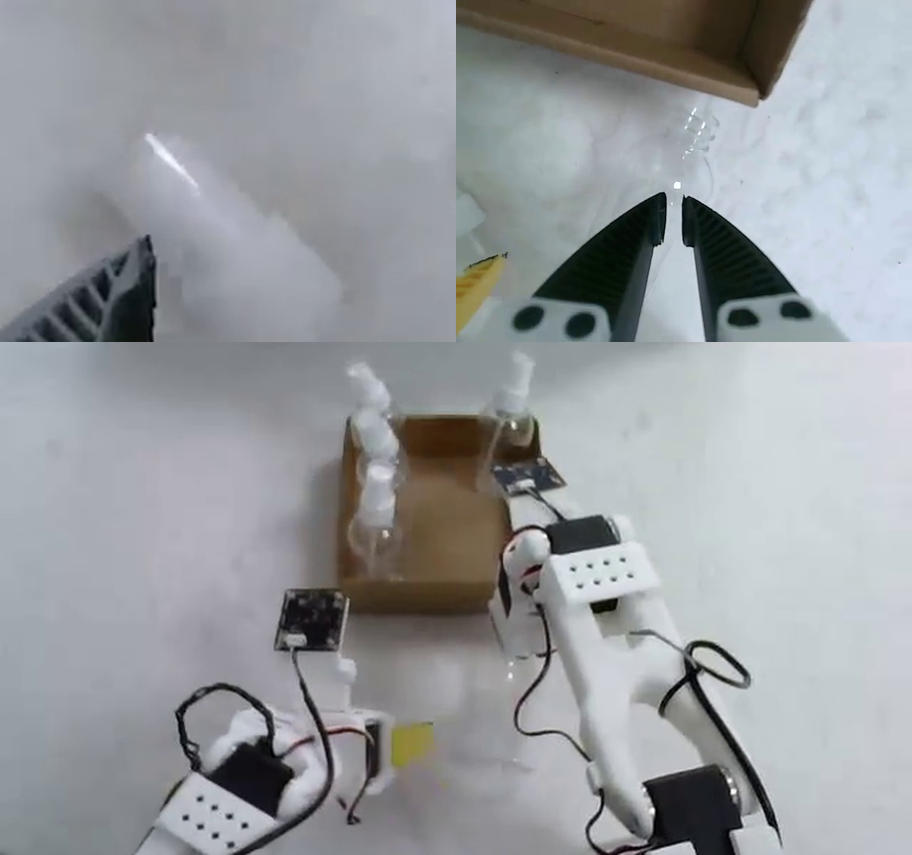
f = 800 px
Query: does the spot at pixel 209,78 sit further than 0.4 m away from the lens
(yes/no)
Result: No
Query: does the spot at pixel 145,39 sit further than 0.2 m away from the lens
(yes/no)
Result: No
Query: does the spot at pixel 110,5 sit further than 0.07 m away from the lens
(yes/no)
Result: Yes
Query: does the spot at pixel 61,99 sit further than 0.1 m away from the lens
(yes/no)
Result: Yes
Query: does the spot at pixel 285,171 sit further than 0.4 m away from the lens
(yes/no)
Result: No
Query: does the spot at pixel 183,200 sit further than 0.1 m away from the lens
(yes/no)
Result: Yes
Query: How far is the spot at pixel 380,158 from me, looking through this camera? Report lengths in metres.
Result: 0.159 m or so.
